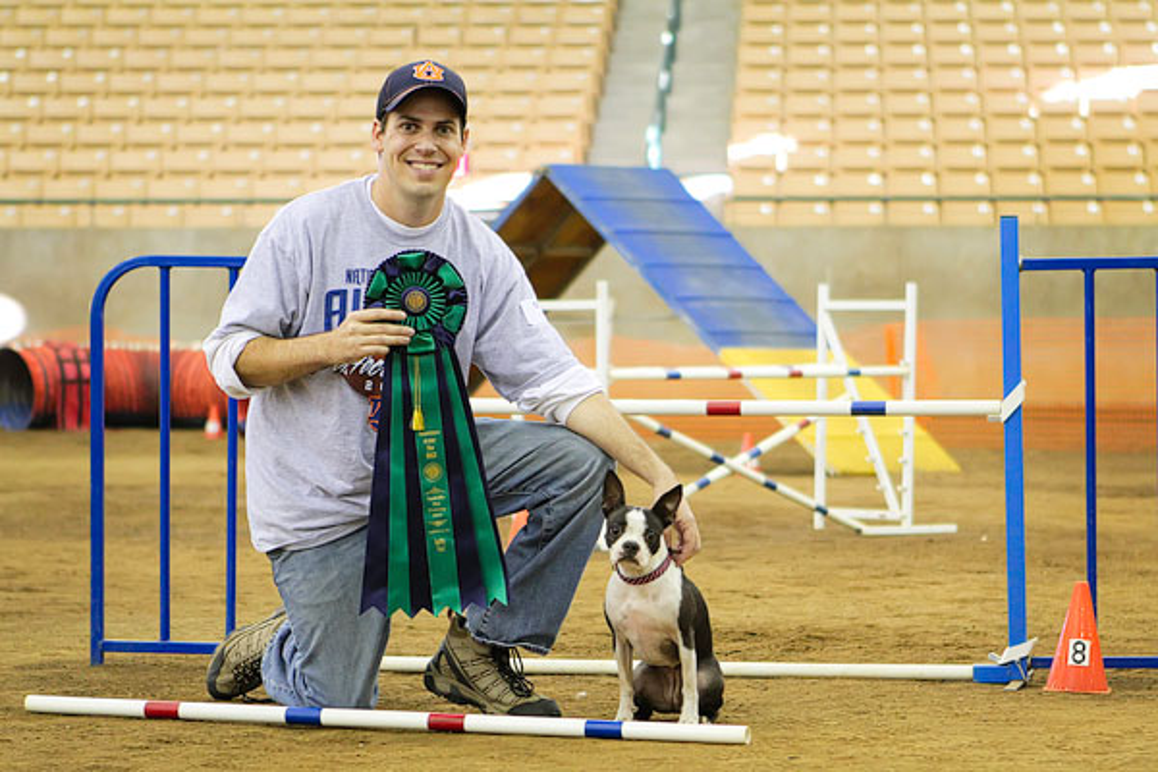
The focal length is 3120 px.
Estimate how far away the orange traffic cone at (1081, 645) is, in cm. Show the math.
Edge pixels: (1081, 581), (1076, 694)
Real span: about 29.8 cm
Span in the image = sqrt((1081 - 1076)^2 + (694 - 581)^2) = 113 px
Depth = focal length * real span / span in the image = 3120 * 29.8 / 113 = 822.8 cm
